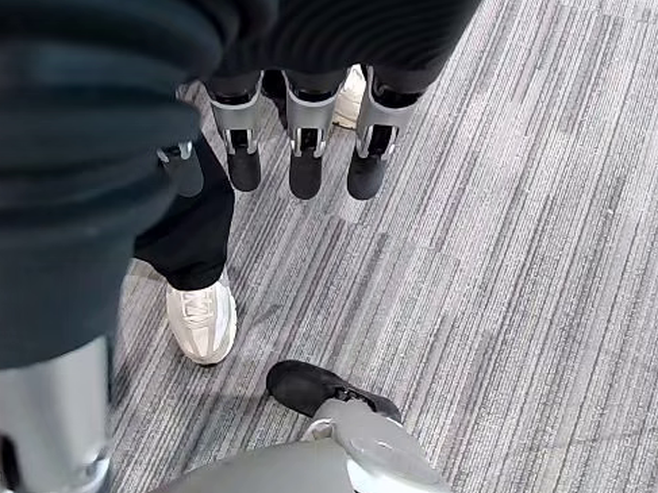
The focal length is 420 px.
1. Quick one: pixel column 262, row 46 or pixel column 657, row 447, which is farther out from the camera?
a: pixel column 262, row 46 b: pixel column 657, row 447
b
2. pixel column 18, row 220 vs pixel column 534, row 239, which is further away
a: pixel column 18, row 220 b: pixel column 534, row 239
b
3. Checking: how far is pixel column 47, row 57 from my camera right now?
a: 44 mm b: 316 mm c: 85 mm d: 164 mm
a
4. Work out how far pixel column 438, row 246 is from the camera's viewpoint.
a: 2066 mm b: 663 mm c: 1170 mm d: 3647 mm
b
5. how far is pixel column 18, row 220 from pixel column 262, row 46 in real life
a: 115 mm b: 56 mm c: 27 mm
b
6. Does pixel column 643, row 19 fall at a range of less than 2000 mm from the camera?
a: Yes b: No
a
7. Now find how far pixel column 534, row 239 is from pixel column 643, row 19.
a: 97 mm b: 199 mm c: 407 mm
c
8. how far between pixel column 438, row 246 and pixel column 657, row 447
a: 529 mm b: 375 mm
b
